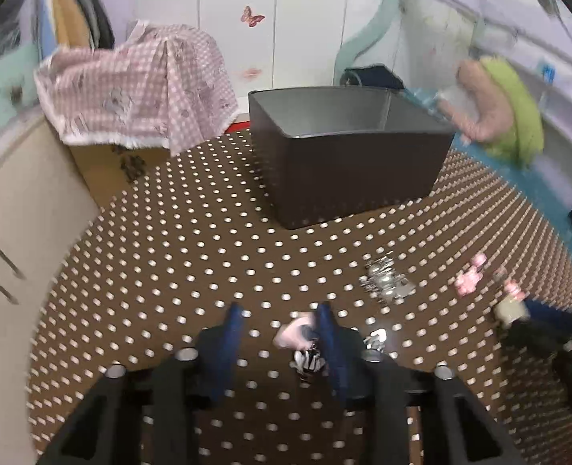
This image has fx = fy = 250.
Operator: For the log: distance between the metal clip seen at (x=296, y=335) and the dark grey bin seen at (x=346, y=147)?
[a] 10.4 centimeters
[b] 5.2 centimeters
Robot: [a]
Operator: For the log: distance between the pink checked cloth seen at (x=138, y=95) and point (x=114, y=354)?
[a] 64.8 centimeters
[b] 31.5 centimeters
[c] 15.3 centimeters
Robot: [a]
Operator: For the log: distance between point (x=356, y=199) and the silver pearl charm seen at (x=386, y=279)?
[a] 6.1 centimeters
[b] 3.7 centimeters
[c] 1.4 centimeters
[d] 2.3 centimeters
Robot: [a]
